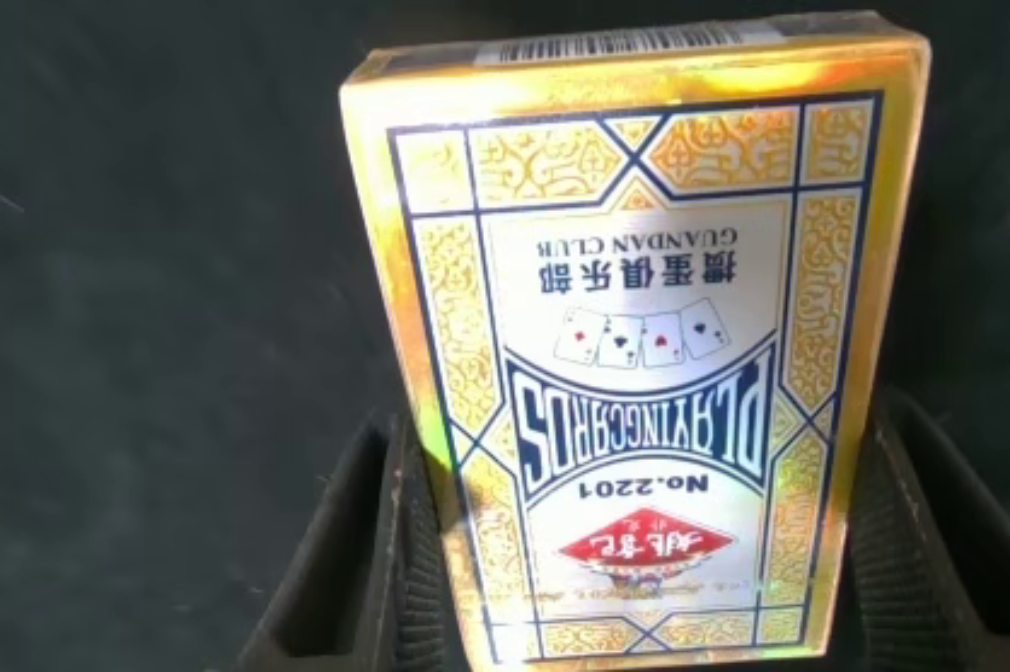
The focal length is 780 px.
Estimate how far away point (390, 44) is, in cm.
12.5
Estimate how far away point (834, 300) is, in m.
0.092
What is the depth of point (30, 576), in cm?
17.4
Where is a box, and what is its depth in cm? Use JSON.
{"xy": [636, 182], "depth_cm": 8.3}
